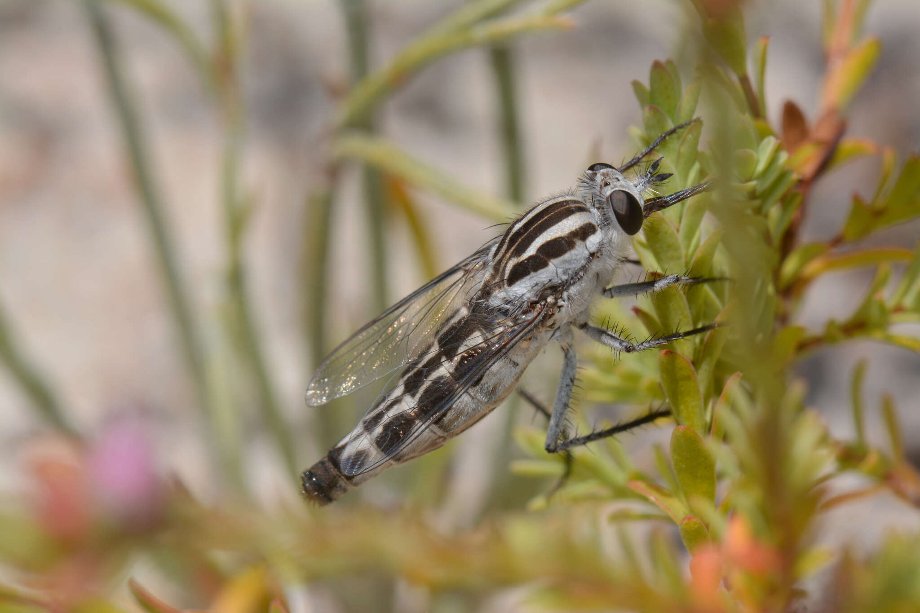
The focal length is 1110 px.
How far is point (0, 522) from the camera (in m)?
0.028
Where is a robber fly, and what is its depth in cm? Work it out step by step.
Pixel: (491, 328)
Edges: (301, 477), (690, 121)
Span in pixels = sqrt((690 - 301)^2 + (477 - 121)^2) = 527 px
Actual span ≈ 2.6 cm
Distance from the camera = focal length * actual span / span in pixels = 1110 * 2.6 / 527 = 5.5 cm
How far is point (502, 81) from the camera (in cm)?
6.7
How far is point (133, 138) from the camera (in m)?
0.076
